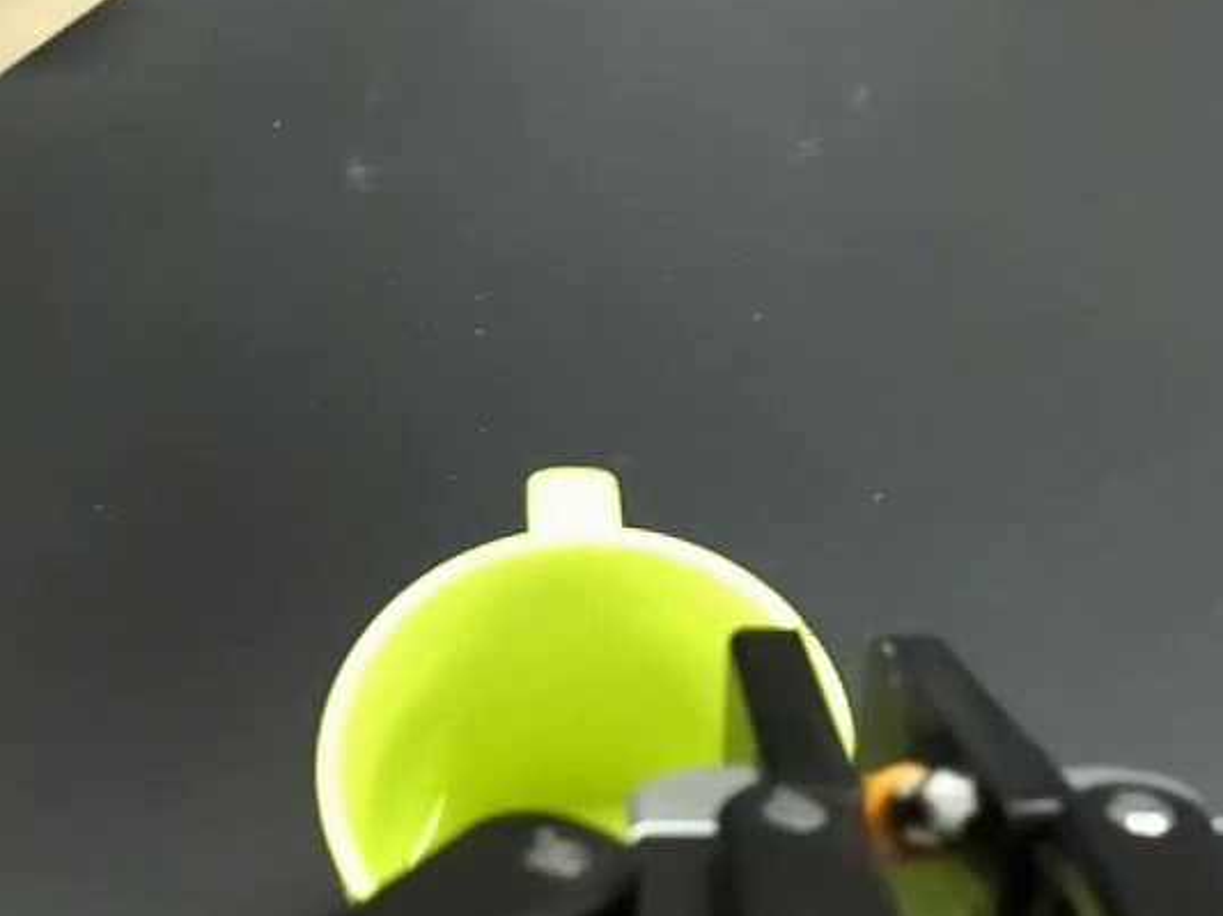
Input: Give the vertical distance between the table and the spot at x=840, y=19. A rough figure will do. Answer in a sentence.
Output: Its height is 0cm.
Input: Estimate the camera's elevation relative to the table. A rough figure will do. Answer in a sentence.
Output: The camera is at 33cm.
